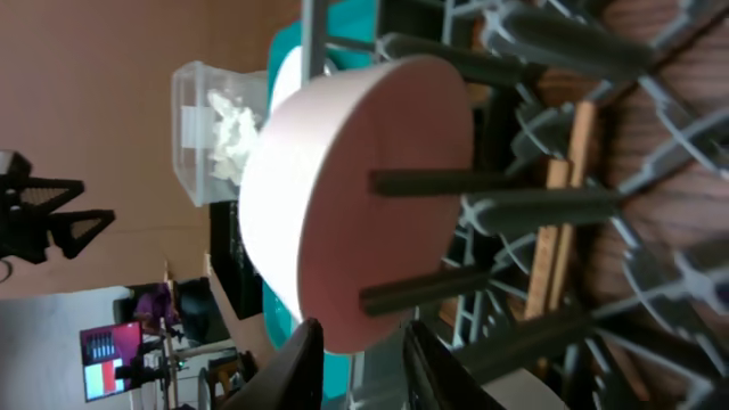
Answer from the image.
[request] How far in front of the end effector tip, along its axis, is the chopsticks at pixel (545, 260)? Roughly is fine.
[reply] 60 mm
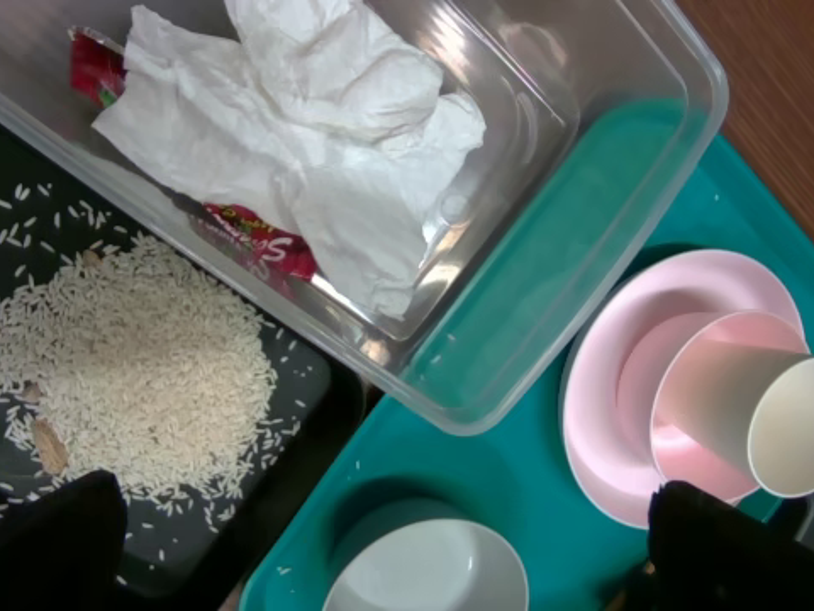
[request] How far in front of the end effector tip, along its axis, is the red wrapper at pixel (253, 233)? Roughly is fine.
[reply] 173 mm
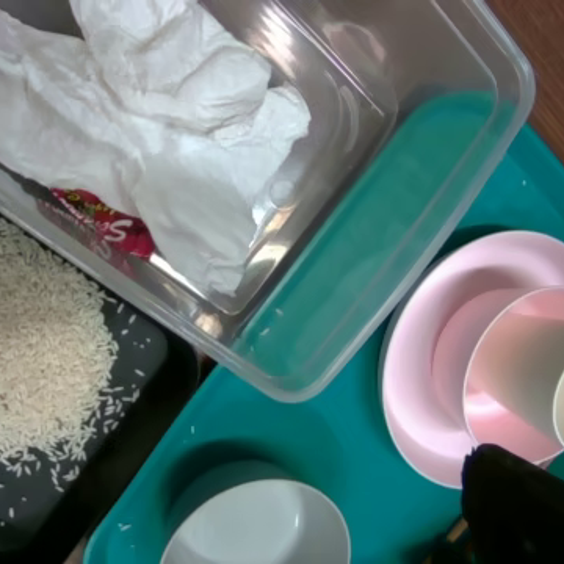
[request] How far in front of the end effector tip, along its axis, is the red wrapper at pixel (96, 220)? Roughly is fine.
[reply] 173 mm
